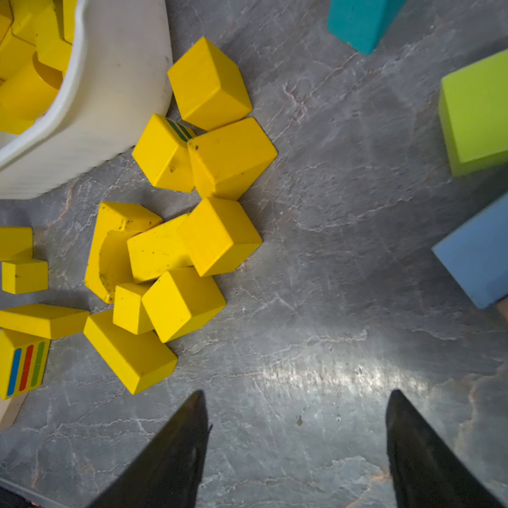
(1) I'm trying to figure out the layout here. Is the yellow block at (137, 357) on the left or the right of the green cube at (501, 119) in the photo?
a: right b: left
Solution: b: left
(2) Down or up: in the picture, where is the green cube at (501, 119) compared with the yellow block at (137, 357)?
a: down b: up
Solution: b: up
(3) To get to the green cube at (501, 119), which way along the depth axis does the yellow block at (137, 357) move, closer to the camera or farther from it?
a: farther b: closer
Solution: b: closer
